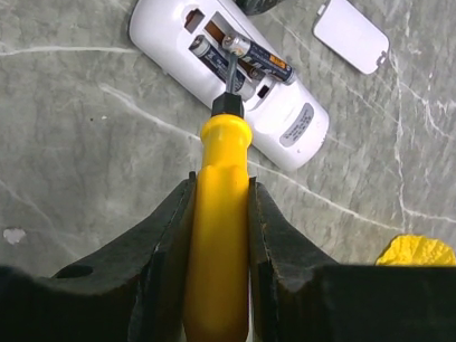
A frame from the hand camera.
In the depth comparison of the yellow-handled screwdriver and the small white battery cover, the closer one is the yellow-handled screwdriver.
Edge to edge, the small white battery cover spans 2.8 centimeters.
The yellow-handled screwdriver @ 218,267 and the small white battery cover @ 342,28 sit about 19.1 centimeters from each other.
